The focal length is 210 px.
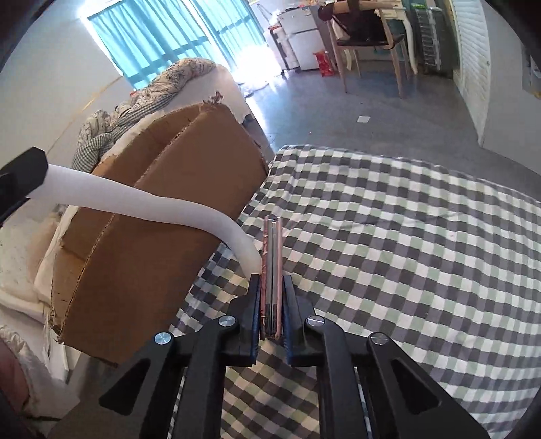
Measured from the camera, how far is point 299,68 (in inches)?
75.15

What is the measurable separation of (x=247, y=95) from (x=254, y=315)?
2.475 meters

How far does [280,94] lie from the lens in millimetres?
1680

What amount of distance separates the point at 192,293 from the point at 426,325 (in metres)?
0.177

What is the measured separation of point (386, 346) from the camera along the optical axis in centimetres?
5.7

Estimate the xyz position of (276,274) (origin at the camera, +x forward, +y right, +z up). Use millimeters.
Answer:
(97, 3, -23)

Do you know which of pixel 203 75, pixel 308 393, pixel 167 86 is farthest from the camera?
pixel 203 75

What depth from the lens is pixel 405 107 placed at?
94.1 centimetres

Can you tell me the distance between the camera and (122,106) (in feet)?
3.306

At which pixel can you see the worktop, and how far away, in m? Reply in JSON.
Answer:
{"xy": [406, 253], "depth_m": 0.120}

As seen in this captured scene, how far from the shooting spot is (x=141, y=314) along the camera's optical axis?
13.5 cm

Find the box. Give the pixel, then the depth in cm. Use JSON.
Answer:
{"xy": [162, 243], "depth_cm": 14.4}

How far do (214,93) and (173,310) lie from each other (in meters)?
1.410

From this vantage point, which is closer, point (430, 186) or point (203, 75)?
point (430, 186)

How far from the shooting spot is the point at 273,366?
4.63 inches

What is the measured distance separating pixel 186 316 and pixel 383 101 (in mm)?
1520

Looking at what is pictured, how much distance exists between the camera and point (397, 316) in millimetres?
101

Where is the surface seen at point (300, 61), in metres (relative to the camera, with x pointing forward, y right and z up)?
(1.784, 0.342, 1.849)

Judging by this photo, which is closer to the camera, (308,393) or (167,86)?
(308,393)
